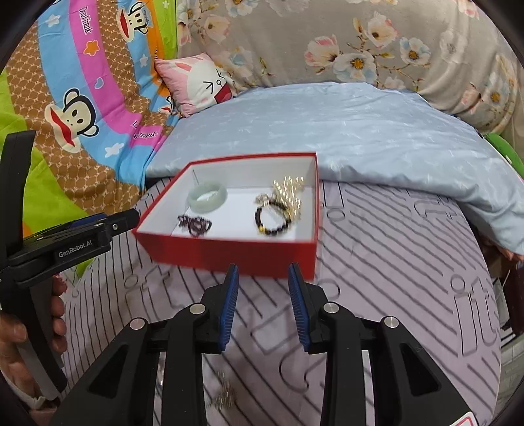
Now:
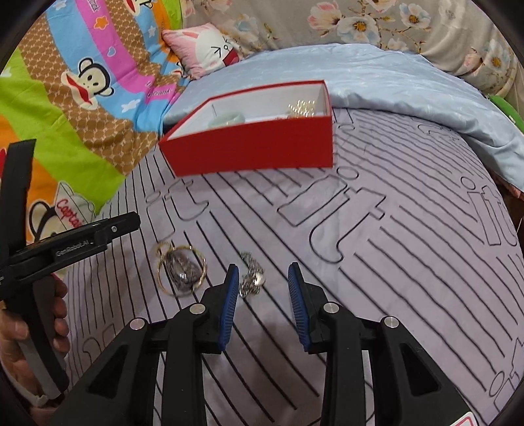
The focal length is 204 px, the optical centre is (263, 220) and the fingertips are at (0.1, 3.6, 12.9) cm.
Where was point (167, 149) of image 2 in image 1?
[141, 239]
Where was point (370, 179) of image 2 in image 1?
[352, 298]
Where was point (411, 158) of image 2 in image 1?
[401, 261]
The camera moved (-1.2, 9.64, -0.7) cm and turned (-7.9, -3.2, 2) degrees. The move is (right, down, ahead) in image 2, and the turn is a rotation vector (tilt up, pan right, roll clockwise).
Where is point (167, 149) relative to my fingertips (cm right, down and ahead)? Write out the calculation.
Same point in image 1: (141, 239)
Lens distortion: too large to triangulate
Estimated depth ~ 24.8 cm
Right of the camera ~ -13.2 cm
Down from the camera ~ -9.8 cm
Offset = (right, down, depth) - fingertips = (-13.2, -9.8, 24.8) - (0.1, 3.6, 12.9) = (-13.3, -13.4, 11.9) cm
Between the fingers? no
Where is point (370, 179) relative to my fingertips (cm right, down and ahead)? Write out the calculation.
Same point in image 1: (352, 298)
Lens distortion: too large to triangulate
Estimated depth ~ 19.8 cm
Right of the camera ~ 11.8 cm
Down from the camera ~ -4.5 cm
Offset = (right, down, depth) - fingertips = (11.8, -4.5, 19.8) - (0.1, 3.6, 12.9) = (11.7, -8.1, 6.9) cm
Between the fingers? no
